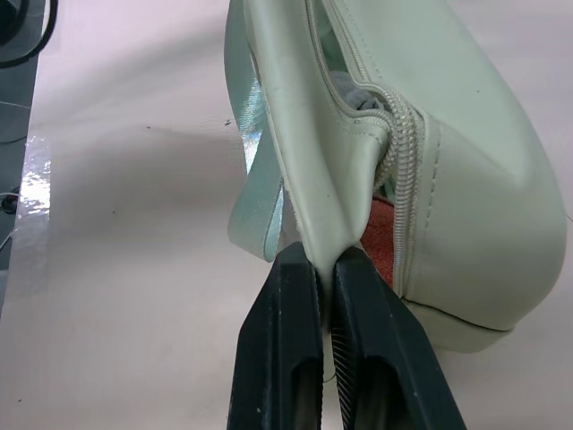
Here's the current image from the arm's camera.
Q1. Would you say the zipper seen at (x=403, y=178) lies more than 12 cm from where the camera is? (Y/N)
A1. N

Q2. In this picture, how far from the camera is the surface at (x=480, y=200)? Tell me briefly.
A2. Looks like 9.3 cm.

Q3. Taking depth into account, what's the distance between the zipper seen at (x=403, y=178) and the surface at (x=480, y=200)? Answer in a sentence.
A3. I get 2.5 cm.

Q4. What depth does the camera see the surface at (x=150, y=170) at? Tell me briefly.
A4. 28.1 cm from the camera.

